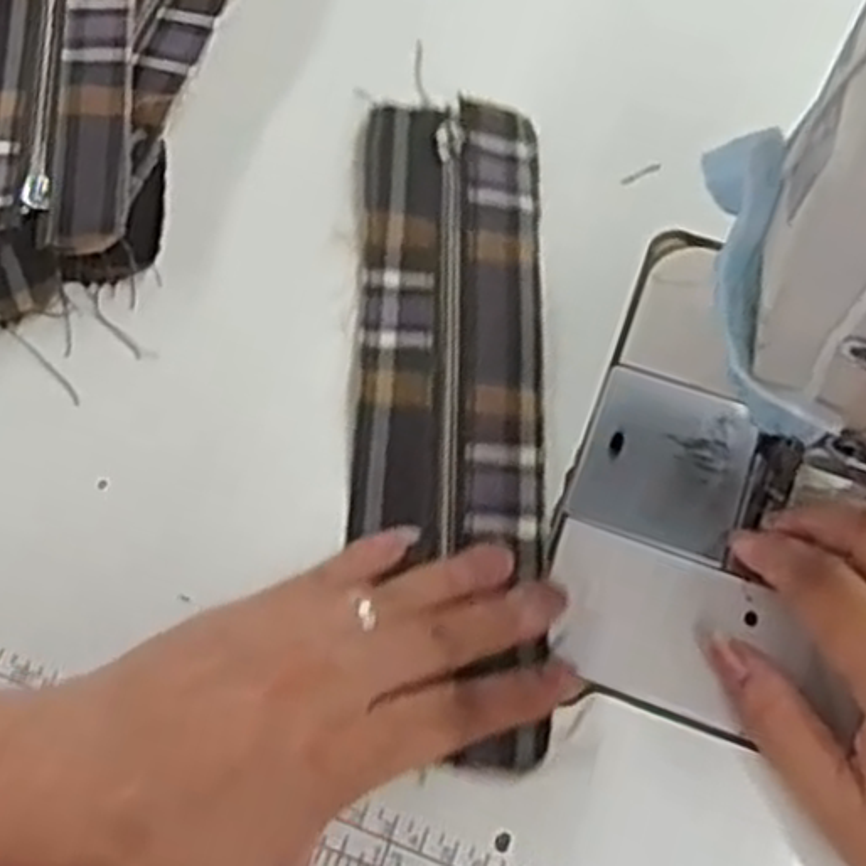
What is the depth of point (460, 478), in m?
0.433
